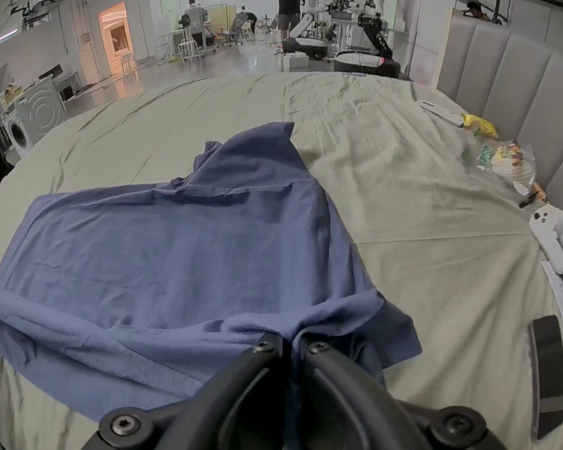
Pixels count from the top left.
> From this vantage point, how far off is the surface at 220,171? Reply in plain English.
Looks like 29.0 centimetres.
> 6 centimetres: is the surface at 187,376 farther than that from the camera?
Yes.
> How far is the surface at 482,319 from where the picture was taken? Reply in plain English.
It's about 16.7 centimetres away.
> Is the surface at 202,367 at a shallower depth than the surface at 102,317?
Yes.
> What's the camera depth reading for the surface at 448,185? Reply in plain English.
It's roughly 30.0 centimetres from the lens.
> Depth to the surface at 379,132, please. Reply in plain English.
40.5 centimetres.
